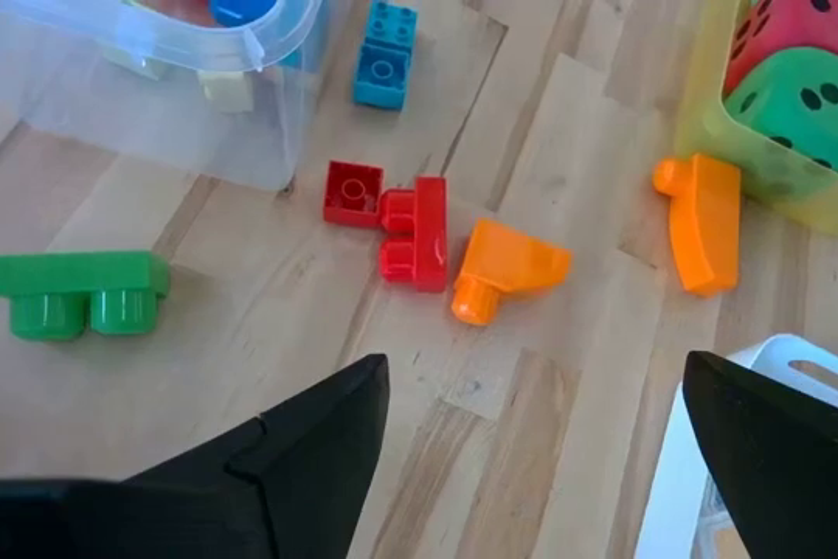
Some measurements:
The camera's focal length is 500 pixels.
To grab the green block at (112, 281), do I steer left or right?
The green block at (112, 281) is positioned to the gripper's left.
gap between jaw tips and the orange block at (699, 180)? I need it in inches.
From the fingertips, the distance to the orange block at (699, 180) comes to 11.6 inches.
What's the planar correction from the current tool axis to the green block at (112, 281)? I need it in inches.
The alignment correction needed for the green block at (112, 281) in gripper coordinates is 7.7 inches to the left and 1.0 inches down.
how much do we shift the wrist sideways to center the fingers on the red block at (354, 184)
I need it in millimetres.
Measured sideways from the fingers, the position of the red block at (354, 184) is 94 millimetres to the left.
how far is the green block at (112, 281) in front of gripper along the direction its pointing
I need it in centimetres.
The approach-axis offset between the TCP and the green block at (112, 281) is 13.0 centimetres.
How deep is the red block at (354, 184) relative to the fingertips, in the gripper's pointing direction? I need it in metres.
The gripper's remaining advance to be level with the red block at (354, 184) is 0.203 metres.
